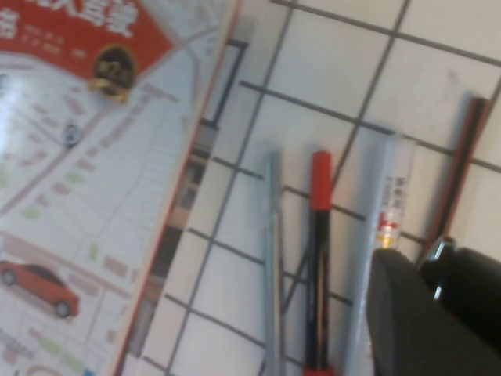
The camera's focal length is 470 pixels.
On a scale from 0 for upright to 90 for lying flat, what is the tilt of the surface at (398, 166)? around 80°
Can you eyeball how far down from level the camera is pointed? around 70°
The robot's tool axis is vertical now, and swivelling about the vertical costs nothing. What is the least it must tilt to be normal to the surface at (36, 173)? around 1°
